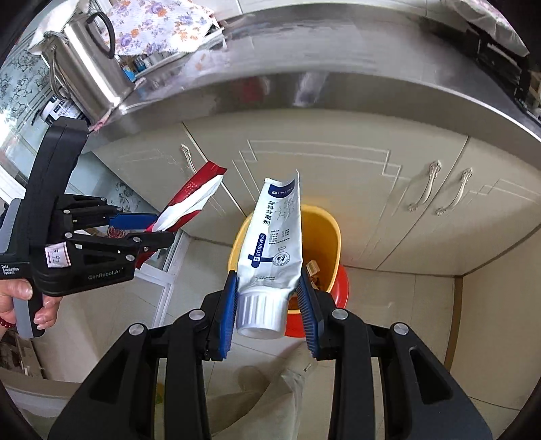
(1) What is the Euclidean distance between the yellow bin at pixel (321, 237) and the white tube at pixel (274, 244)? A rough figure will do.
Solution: About 36 cm
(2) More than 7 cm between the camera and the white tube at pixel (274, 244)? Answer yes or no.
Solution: Yes
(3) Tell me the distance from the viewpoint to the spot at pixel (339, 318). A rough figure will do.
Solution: About 7 cm
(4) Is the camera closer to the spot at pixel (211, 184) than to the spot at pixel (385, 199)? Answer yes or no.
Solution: Yes
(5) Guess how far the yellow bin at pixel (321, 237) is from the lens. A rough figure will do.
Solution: About 47 cm
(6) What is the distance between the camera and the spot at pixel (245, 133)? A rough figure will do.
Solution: About 29 cm
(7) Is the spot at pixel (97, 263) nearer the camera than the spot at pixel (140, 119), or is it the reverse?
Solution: The spot at pixel (97, 263)
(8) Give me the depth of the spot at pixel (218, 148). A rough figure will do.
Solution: About 34 cm
